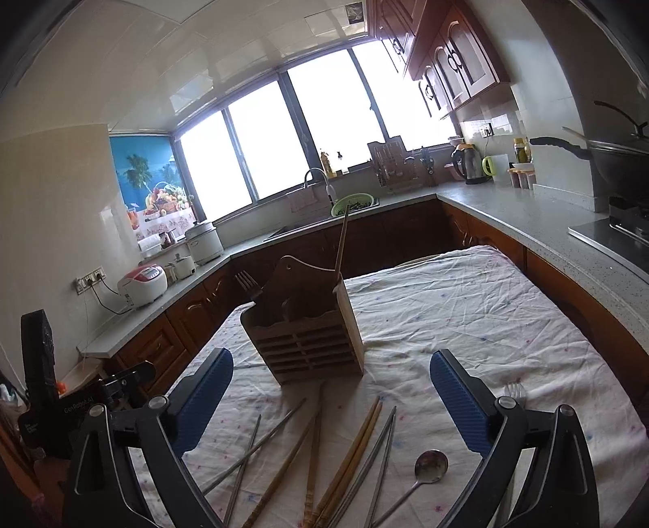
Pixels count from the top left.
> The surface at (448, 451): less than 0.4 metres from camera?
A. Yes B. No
A. Yes
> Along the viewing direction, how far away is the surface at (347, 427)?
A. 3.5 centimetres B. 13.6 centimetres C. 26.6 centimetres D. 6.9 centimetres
C. 26.6 centimetres
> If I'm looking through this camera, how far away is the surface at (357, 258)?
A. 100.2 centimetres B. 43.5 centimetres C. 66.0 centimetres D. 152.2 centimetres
D. 152.2 centimetres
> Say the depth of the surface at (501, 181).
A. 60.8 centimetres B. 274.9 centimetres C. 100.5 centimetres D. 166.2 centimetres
C. 100.5 centimetres
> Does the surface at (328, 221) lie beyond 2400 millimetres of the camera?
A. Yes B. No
B. No
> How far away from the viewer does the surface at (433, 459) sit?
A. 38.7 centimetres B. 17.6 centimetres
B. 17.6 centimetres
